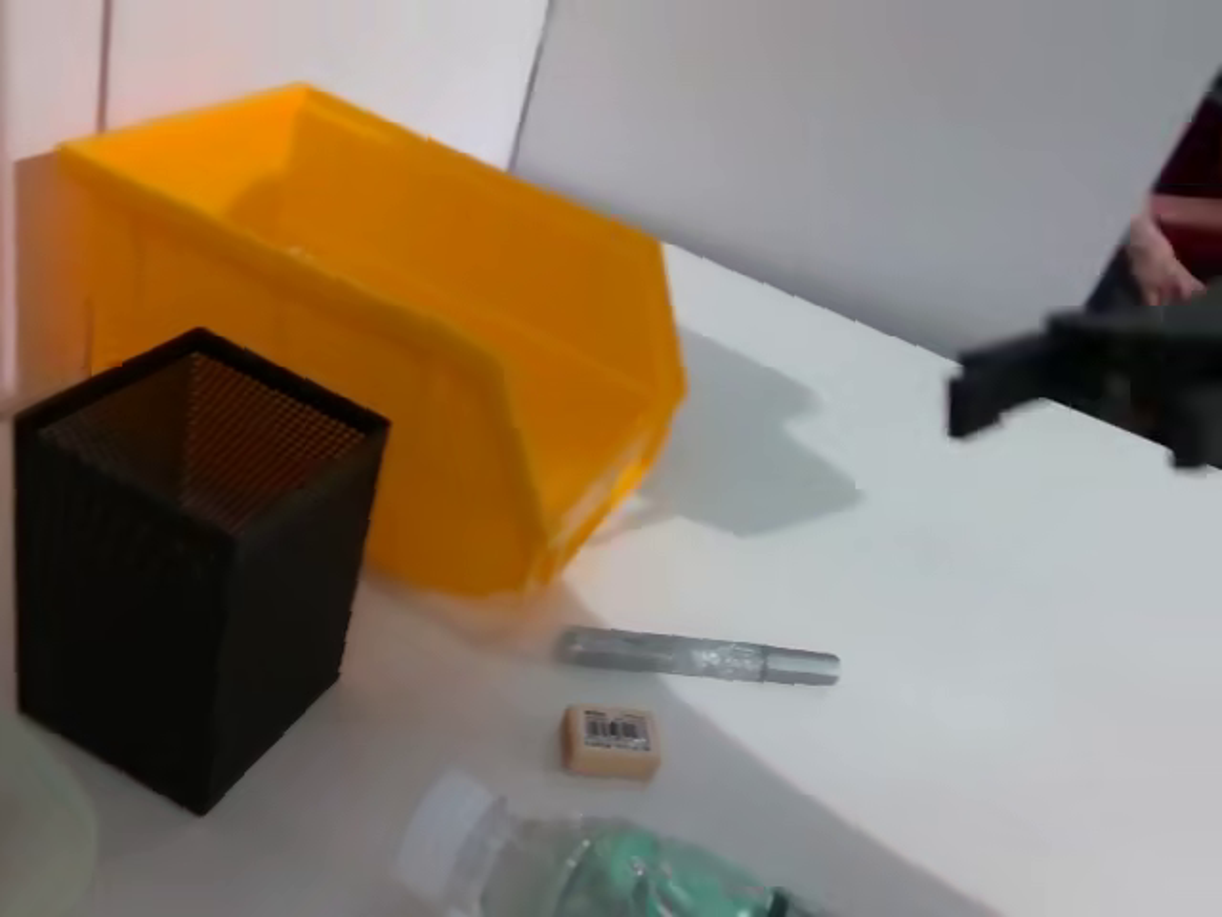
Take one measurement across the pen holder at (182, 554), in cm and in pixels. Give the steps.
Physical size ≈ 13.5 cm
Opposite edges: (129, 775), (222, 338)
Apparent size = √((222 - 129)² + (775 - 338)²) = 447 px
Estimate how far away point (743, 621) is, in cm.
49.2
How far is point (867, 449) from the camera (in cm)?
64.2
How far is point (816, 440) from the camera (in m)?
0.636
